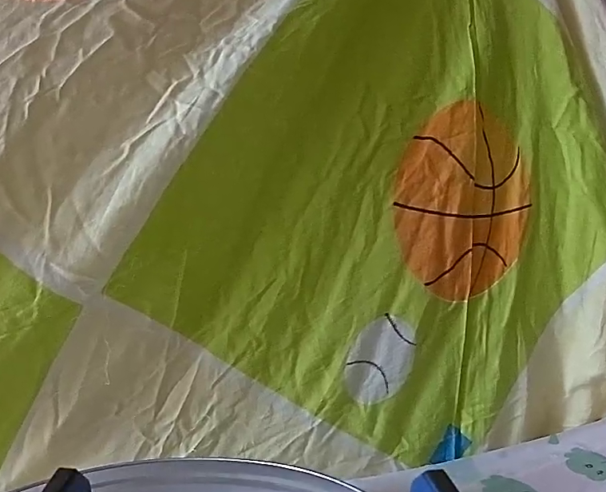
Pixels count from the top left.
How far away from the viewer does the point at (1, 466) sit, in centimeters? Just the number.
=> 31.0
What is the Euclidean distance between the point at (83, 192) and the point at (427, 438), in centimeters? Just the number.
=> 33.6
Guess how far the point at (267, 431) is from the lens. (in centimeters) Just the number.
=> 36.2
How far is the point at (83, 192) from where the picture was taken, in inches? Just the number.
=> 12.2
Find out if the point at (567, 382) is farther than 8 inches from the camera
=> yes
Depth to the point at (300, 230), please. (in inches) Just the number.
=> 14.6
